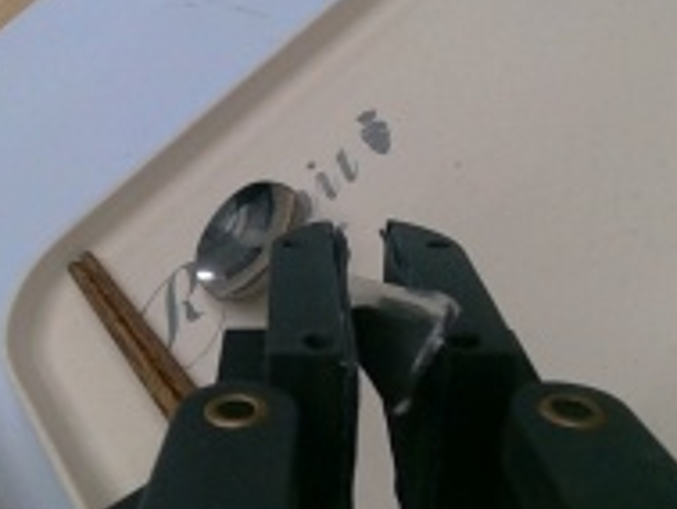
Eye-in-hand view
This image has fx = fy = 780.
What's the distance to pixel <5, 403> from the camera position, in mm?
roughly 225 millimeters
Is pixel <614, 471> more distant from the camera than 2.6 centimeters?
yes
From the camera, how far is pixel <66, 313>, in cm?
roughly 23.4 centimeters
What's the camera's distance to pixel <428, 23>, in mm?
roughly 255 millimeters
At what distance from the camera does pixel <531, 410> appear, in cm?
roughly 7.3 centimeters
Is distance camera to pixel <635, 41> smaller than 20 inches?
yes
